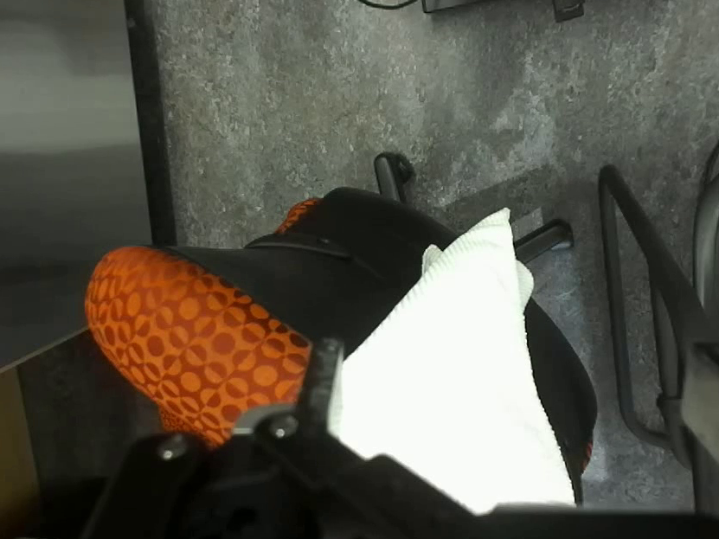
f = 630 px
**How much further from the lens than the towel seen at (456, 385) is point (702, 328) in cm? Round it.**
The additional distance from the camera to point (702, 328), beyond the towel seen at (456, 385), is 19 cm.

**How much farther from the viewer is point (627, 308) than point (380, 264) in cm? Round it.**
The distance from the camera to point (627, 308) exceeds that to point (380, 264) by 54 cm.

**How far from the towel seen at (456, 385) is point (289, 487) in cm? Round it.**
From point (289, 487) to the towel seen at (456, 385) it is 30 cm.

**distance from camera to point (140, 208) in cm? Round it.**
The distance from the camera to point (140, 208) comes out to 132 cm.

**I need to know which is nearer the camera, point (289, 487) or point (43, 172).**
Between point (289, 487) and point (43, 172), the one that comes first in depth is point (289, 487).

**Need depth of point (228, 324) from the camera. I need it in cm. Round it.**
From the viewpoint of this photo, point (228, 324) is 36 cm away.

